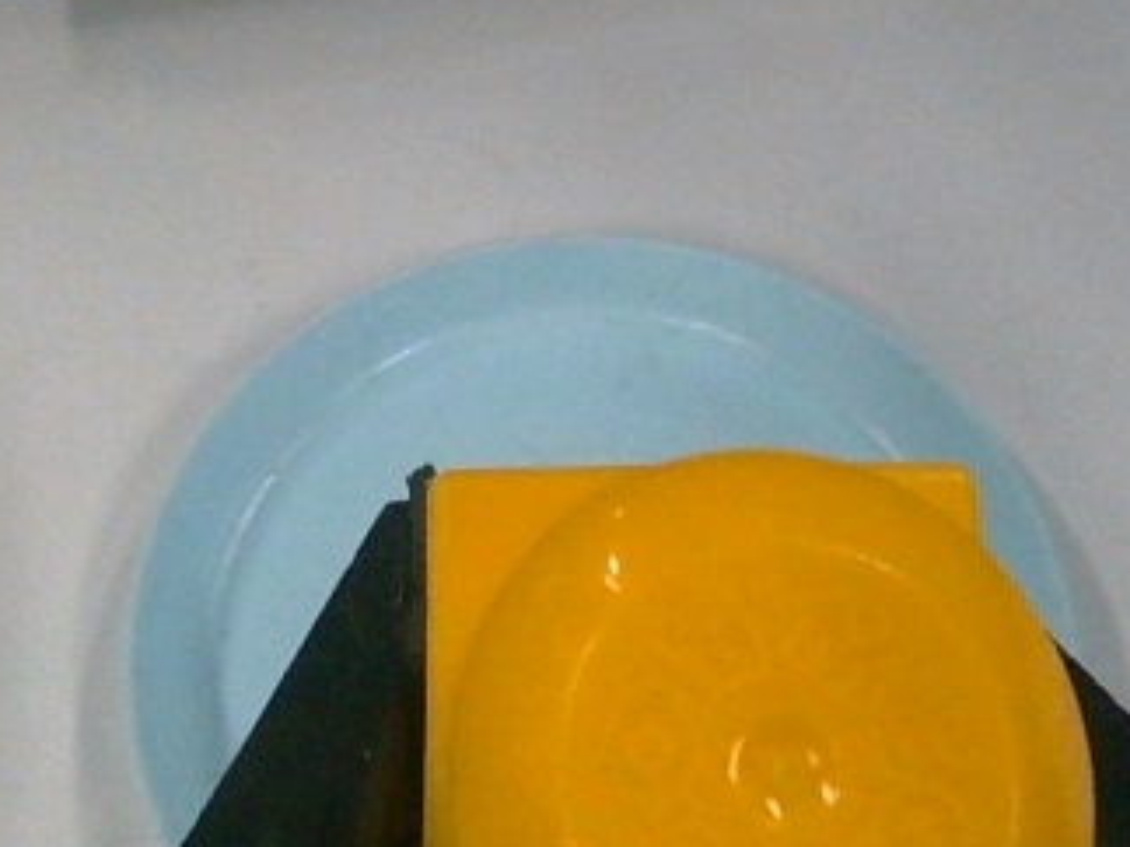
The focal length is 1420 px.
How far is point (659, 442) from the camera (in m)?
0.310
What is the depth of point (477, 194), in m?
0.369
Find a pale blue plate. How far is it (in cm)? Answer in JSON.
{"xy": [533, 390], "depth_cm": 31.9}
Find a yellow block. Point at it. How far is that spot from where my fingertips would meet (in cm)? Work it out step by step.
Where the fingertips would meet: pixel (642, 564), depth ≈ 10.0 cm
Yellow block: pixel (757, 757), depth ≈ 6.3 cm
Ahead = object depth - fingertip depth = 6.3 - 10.0 = -3.7 cm
Right of the fingertips ≈ 0.2 cm
Down from the fingertips ≈ 0.0 cm
Distance = √(ahead² + right² + down²) = √((-3.7)² + 0.2² + 0.0²) = 3.7 cm
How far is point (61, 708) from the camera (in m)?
0.274
